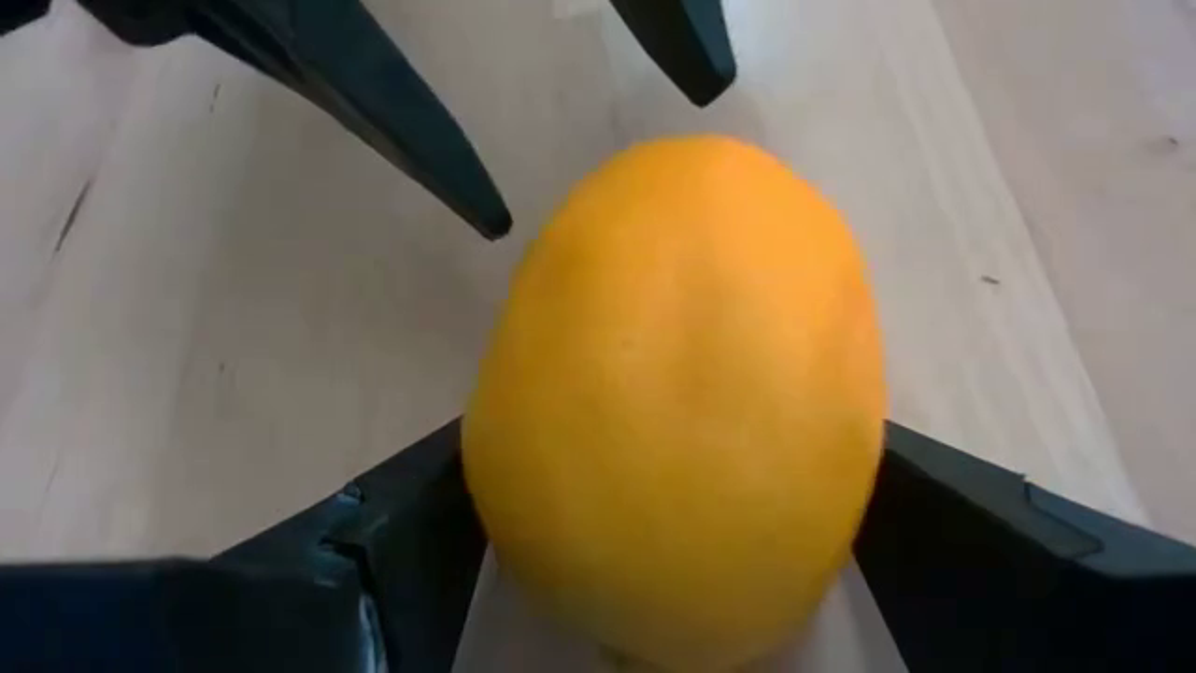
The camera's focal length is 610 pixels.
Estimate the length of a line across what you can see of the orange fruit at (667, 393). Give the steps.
Real size ~ 5.3 cm
Edge pixels: (493, 332), (877, 468)
Apparent size = sqrt((877 - 493)**2 + (468 - 332)**2) = 407 px
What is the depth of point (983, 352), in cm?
11.0
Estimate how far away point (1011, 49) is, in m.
0.137
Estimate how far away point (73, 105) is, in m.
0.195
